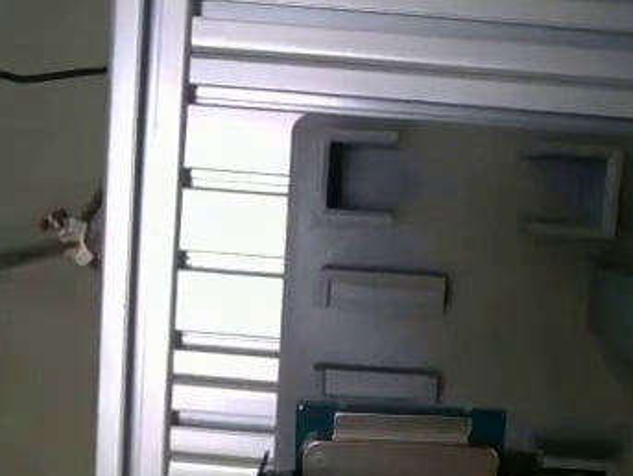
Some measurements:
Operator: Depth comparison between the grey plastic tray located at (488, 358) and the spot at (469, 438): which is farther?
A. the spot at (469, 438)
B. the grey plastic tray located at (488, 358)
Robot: B. the grey plastic tray located at (488, 358)
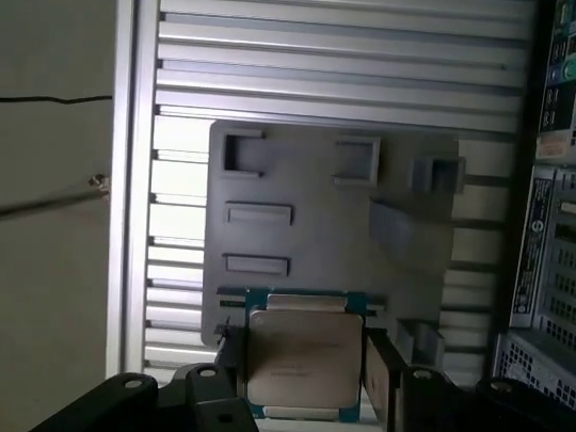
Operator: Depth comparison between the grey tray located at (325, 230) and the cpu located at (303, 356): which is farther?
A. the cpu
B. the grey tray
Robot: B. the grey tray
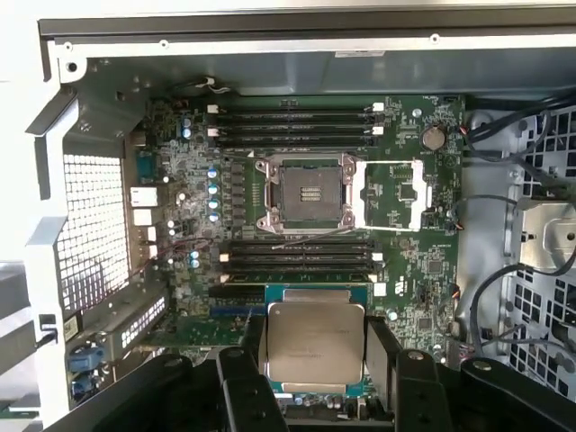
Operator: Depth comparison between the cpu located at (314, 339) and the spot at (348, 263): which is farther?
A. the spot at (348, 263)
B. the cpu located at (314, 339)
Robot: A. the spot at (348, 263)
